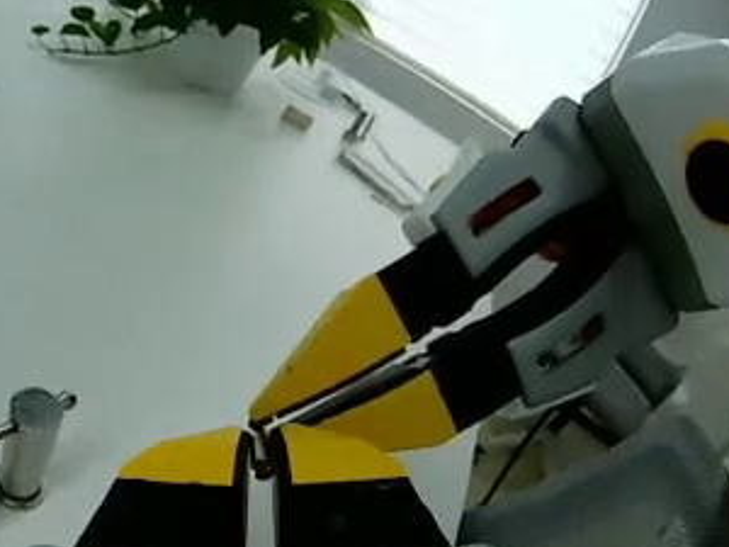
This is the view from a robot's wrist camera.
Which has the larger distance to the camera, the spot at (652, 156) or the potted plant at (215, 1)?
the potted plant at (215, 1)
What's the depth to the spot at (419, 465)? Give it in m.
0.350 metres
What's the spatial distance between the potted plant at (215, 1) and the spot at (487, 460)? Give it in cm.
172.2 centimetres
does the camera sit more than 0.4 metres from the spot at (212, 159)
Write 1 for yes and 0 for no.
1
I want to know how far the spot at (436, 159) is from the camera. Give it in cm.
137.2 centimetres
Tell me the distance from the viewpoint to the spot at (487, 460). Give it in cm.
179.7 centimetres
